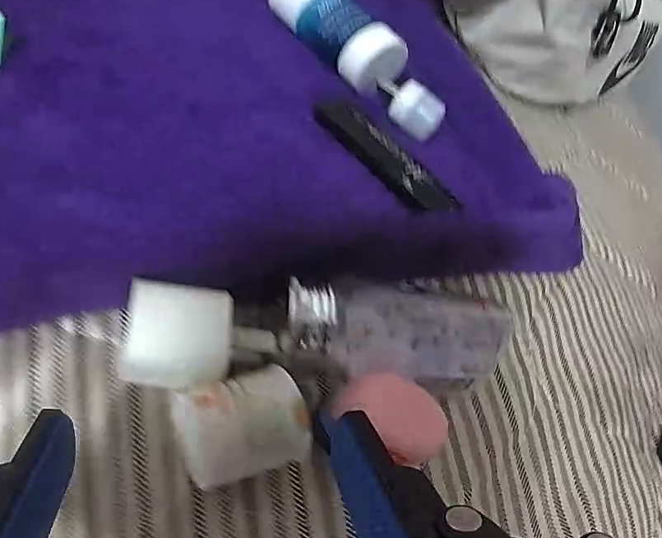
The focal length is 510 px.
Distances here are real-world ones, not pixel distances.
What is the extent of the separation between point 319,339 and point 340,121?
0.373ft

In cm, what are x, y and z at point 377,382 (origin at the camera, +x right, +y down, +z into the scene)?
(1.4, 3.2, 14.3)

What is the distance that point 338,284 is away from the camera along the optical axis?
0.155 metres

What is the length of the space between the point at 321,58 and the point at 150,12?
0.094 m

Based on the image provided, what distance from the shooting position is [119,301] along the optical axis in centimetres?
14.3

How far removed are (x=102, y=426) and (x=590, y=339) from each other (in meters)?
0.229

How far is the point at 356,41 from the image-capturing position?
0.743 feet

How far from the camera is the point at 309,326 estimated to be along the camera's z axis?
146 mm

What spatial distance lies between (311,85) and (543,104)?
7.79 inches

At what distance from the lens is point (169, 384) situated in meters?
0.130

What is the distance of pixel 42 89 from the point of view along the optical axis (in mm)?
181

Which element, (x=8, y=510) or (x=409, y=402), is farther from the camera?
(x=409, y=402)

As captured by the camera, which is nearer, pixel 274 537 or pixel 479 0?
pixel 274 537

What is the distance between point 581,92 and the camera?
1.068 feet

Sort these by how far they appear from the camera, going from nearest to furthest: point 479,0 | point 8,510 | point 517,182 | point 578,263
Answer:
point 8,510 → point 517,182 → point 578,263 → point 479,0

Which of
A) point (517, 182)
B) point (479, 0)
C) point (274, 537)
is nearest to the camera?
point (274, 537)

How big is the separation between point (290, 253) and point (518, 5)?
0.257 metres

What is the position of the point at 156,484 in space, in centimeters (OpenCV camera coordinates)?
(-4.9, 6.4, 13.2)

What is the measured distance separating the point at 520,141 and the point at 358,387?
0.156 meters

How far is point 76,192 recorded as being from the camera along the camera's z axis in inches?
6.45

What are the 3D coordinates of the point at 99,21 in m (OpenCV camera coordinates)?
(-0.110, -0.129, 0.215)

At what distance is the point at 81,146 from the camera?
17.4 centimetres

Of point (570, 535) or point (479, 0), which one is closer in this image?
point (570, 535)
